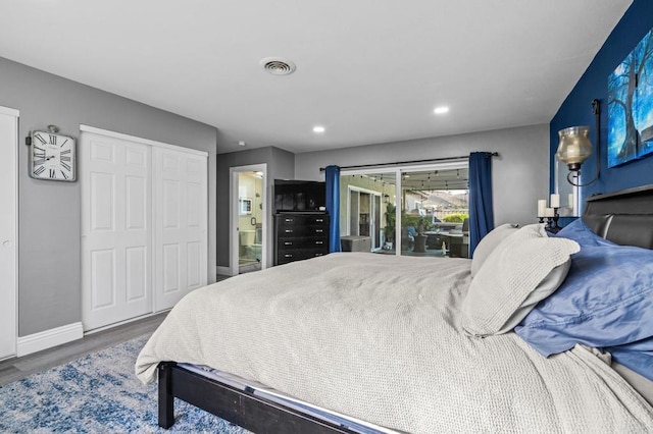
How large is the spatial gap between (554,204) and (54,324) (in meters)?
4.72

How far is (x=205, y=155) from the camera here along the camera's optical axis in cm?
421

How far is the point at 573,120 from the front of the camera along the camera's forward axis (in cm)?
300

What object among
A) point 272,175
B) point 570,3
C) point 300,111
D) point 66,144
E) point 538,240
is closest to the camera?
point 538,240

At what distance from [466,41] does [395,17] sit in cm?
63

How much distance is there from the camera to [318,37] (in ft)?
7.18

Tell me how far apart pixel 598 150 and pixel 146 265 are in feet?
14.5

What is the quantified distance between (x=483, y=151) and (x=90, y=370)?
16.6 ft

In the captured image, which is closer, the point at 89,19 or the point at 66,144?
the point at 89,19

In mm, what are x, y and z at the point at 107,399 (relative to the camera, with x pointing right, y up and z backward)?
(-1334, -1116, -1879)

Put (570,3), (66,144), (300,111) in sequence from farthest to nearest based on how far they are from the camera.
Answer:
1. (300,111)
2. (66,144)
3. (570,3)

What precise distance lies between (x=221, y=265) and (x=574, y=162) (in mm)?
5623

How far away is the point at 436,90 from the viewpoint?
10.1ft

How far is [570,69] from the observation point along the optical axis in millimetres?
2625

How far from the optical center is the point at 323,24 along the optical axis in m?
2.05

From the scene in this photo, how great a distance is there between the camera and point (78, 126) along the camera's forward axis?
9.68 ft

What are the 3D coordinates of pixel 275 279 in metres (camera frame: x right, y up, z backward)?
(-0.30, -0.37, -1.81)

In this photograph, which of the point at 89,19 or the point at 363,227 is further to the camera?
the point at 363,227

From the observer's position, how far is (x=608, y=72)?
217 cm

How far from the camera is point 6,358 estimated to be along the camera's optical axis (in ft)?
8.13

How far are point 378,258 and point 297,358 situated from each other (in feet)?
5.78

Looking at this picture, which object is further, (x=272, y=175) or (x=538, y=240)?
(x=272, y=175)

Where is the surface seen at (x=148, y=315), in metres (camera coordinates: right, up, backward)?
(-2.04, -1.13, -3.54)
